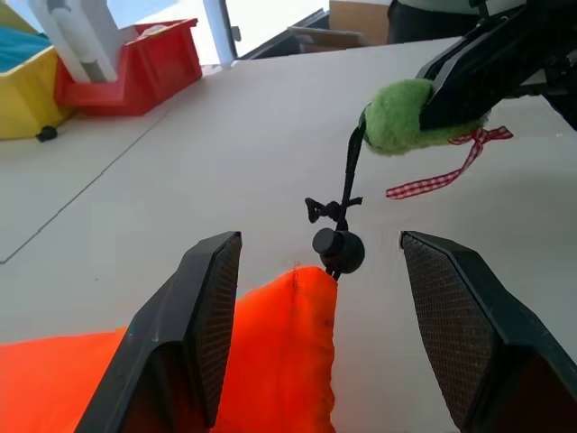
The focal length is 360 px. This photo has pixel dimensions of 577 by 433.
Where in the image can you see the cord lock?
(338, 252)

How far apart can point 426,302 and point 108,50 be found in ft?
1.420

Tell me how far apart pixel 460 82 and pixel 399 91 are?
0.022 meters

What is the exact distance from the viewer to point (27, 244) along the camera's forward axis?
0.243m

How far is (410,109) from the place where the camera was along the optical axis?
14.0 centimetres

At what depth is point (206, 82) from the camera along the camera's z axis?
1.633 ft

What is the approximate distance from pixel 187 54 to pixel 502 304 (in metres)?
0.509

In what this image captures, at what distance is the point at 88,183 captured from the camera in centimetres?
30.3

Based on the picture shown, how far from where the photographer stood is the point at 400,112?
14.0 cm

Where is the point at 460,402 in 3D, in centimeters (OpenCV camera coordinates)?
(3.4, 3.7, 7.0)

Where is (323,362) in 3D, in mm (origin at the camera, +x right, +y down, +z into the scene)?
(11, 43, 105)

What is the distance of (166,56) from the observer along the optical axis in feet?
1.455

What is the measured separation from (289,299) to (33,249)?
0.681 feet

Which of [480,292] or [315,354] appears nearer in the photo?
[480,292]

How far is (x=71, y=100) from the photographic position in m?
0.417

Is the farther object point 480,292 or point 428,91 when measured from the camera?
point 428,91

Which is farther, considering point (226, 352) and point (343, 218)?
point (343, 218)

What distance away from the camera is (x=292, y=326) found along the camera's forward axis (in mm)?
111
